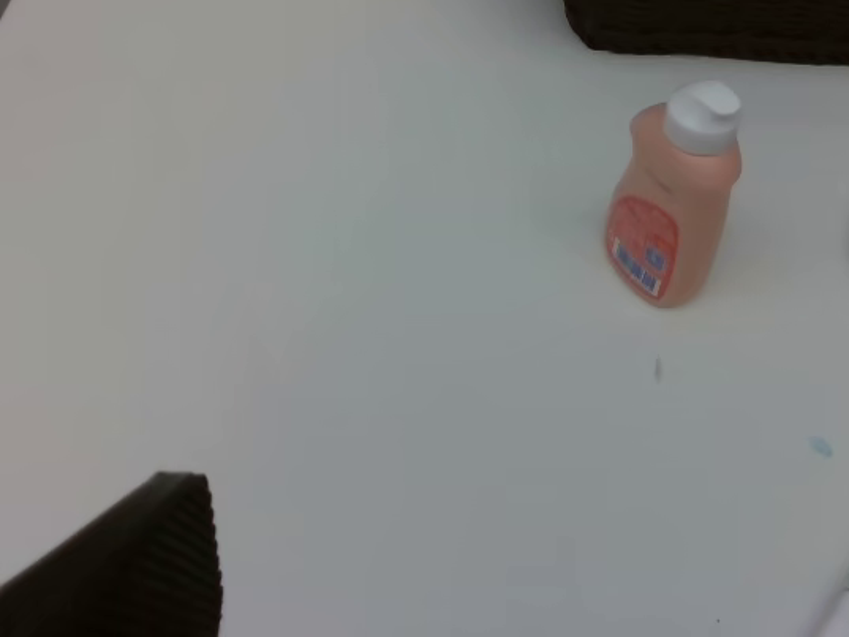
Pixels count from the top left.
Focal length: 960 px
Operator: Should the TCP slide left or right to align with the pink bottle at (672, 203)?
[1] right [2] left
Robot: [1] right
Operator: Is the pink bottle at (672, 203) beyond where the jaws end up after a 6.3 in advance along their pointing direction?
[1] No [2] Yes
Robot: [2] Yes
